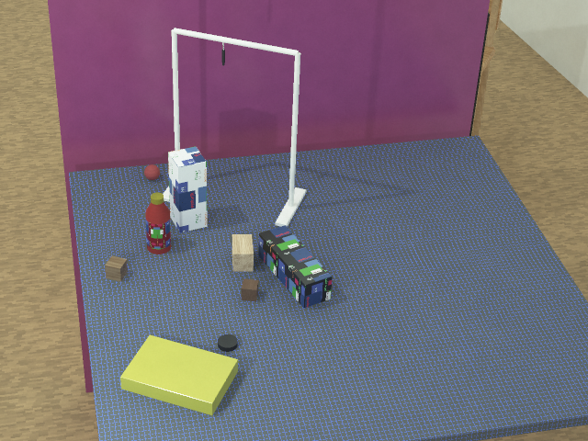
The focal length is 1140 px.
- Give me the depth of the cube at (250, 289). In feet, please. Roughly is fine. Just the number.
= 8
- Which of the box at (179, 375) or the spot at (72, 186) is the shorter distance from the camera?
= box at (179, 375)
- How far do you reckon the cap at (227, 343) is from the spot at (72, 186), in feet? Roughly is fine. Just the number.
= 2
- How far does the spot at (173, 167) lie from the point of view of this shot, in feet? Roughly is fine. Just the number.
= 9
- Looking at this photo, what's the depth of the cap at (227, 343), in feet? Roughly is fine. Just the number.
= 8
- Give the depth of the spot at (190, 215) relative to the camera. In feet, please. Roughly is fine. Just the number.
= 9
